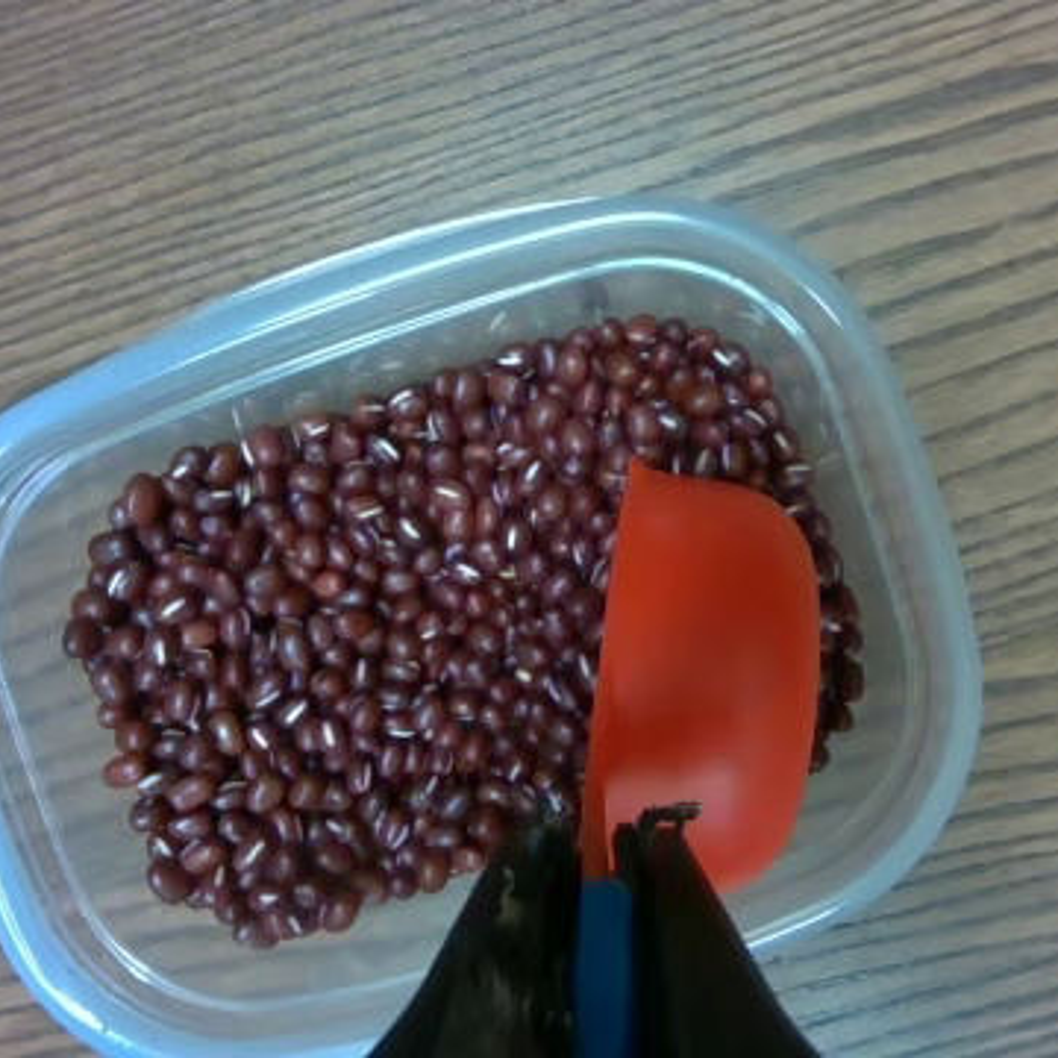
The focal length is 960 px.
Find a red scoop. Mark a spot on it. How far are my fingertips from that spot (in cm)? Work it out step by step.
Where the fingertips would meet: at (621, 874), depth ~ 9.5 cm
Red scoop: at (712, 598), depth ~ 12.0 cm
Forward = object depth - fingertip depth = 12.0 - 9.5 = 2.5 cm
Right of the fingertips ~ 1.1 cm
Down from the fingertips ~ -2.6 cm
Distance = sqrt(forward**2 + right**2 + down**2) = sqrt(2.5**2 + 1.1**2 + (-2.6)**2) = 3.8 cm
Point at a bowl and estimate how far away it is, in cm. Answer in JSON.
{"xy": [407, 307], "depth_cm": 14.3}
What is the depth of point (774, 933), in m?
0.15
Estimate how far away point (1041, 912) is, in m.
0.21
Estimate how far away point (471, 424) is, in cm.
17.5
